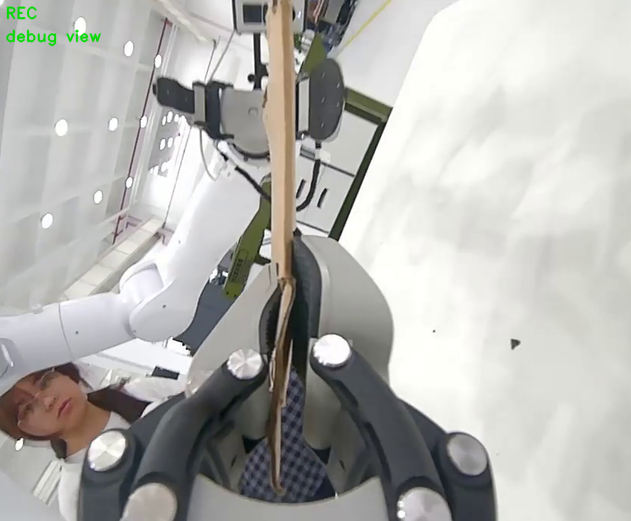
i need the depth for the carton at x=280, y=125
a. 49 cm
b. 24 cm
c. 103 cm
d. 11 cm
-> d
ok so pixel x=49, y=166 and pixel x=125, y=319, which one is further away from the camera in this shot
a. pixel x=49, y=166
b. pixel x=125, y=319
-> a
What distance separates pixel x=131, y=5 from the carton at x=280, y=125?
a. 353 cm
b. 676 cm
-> b
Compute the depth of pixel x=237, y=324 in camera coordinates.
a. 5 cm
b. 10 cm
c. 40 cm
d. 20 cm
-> b
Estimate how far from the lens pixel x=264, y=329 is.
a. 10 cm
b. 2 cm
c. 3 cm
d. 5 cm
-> a
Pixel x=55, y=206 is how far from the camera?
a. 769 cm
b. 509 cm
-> b
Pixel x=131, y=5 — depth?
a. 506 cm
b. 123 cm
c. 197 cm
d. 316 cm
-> a
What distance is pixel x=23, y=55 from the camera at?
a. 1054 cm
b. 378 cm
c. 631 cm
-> b
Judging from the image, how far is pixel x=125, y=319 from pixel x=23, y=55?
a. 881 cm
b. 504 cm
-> b
